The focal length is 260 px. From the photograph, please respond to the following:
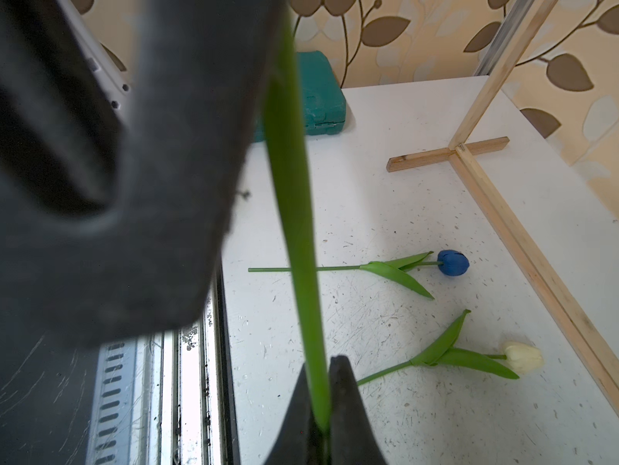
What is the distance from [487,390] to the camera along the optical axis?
1.042 ft

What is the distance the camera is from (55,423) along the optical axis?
0.285 metres

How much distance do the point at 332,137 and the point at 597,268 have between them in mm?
495

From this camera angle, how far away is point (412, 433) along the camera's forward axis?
296 millimetres

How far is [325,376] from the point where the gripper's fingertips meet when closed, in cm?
3.3

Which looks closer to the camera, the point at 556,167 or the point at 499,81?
the point at 499,81

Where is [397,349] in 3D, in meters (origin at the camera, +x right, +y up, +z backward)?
(0.115, -0.142, -0.336)

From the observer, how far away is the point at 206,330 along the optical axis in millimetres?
336

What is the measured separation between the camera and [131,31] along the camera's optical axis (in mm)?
478

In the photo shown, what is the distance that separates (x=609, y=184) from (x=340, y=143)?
0.513 metres

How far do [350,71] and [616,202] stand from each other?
58.7 centimetres

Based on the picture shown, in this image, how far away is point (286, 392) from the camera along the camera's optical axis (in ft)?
1.016

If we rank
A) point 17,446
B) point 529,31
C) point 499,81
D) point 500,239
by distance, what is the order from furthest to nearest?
1. point 500,239
2. point 499,81
3. point 529,31
4. point 17,446

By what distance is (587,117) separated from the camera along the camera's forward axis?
485mm

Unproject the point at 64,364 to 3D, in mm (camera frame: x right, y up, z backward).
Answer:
(-277, -139, -310)

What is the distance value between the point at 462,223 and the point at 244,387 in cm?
40.1

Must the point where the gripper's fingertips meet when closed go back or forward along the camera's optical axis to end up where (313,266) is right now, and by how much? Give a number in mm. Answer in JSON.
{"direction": "back", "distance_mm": 44}

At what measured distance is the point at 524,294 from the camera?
37.7 centimetres

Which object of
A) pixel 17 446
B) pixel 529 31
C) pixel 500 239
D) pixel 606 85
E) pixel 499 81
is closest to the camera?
pixel 17 446

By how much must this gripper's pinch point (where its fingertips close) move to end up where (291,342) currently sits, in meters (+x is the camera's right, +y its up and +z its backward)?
(-0.027, -0.081, -0.238)

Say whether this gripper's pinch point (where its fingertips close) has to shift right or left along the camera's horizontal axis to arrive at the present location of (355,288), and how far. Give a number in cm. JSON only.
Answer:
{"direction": "right", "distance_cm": 6.2}

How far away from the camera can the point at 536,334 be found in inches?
13.81

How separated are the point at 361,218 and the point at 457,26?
52.1cm

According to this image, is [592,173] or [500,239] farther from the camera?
[592,173]

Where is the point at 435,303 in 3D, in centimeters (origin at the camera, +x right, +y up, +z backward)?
(18.0, -9.5, -36.5)

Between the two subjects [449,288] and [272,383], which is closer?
[272,383]

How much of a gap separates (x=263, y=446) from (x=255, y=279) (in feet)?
0.580
